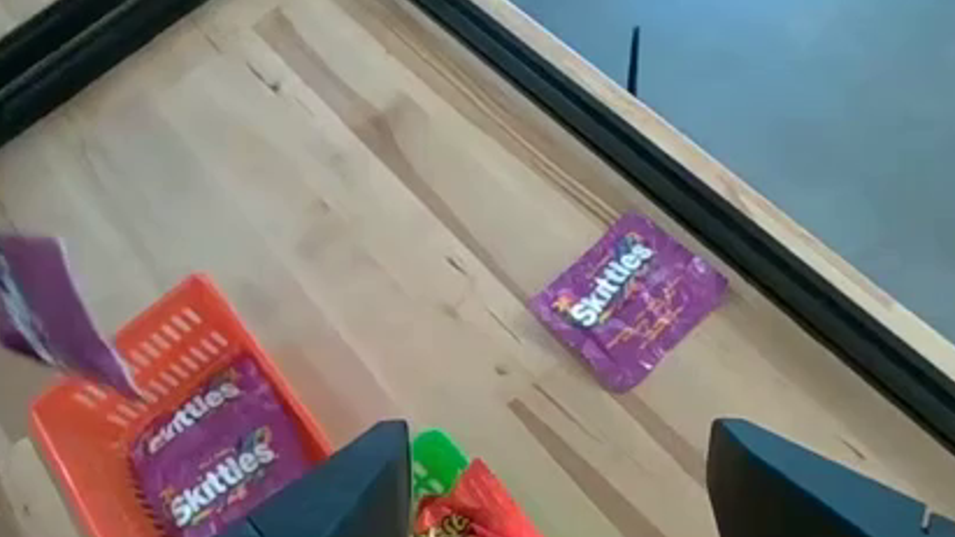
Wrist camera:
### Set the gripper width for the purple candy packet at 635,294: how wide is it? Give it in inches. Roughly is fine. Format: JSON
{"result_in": 3}

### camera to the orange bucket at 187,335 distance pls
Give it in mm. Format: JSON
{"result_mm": 412}

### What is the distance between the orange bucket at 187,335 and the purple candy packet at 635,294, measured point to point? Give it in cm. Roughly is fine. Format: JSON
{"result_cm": 24}

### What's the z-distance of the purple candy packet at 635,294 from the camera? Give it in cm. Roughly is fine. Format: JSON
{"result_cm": 41}

